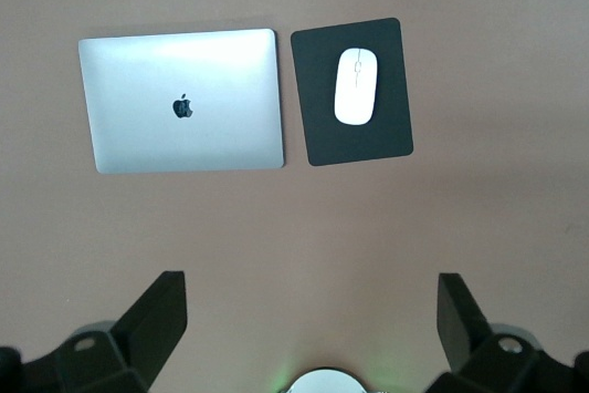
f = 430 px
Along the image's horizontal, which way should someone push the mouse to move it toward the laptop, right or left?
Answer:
left
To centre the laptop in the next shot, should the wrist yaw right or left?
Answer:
left
